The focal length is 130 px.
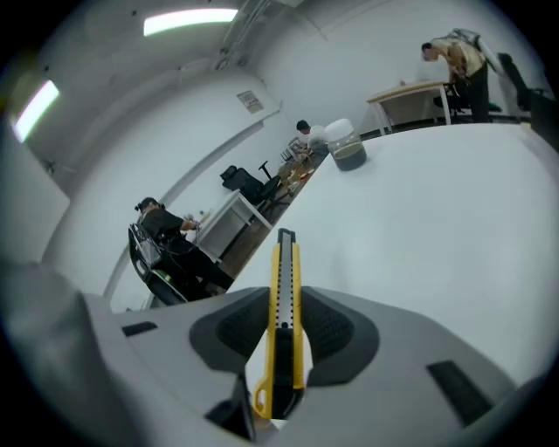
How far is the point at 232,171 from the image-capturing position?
6.840 ft

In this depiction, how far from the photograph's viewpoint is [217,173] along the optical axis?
2079 mm

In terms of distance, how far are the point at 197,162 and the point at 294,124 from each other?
2.441 metres

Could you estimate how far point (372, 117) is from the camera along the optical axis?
70.77 inches

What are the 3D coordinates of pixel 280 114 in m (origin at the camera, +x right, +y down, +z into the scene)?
(-0.088, -2.642, 2.658)

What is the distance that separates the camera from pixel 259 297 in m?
0.088

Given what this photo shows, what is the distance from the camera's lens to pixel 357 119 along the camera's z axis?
1.997m

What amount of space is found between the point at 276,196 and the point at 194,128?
1953 millimetres

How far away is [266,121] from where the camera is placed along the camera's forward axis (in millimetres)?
2495

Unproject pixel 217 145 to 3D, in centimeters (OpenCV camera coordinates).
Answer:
(-118.6, -136.6, 195.6)

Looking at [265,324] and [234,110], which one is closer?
[265,324]

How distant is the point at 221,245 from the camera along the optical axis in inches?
88.49

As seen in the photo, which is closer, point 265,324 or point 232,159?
point 265,324

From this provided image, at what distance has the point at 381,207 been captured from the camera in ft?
0.518

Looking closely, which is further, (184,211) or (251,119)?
(251,119)

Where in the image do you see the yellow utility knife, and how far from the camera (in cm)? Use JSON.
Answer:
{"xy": [283, 297], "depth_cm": 9.5}

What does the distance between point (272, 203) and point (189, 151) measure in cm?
165.0

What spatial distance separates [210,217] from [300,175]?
1.893 m
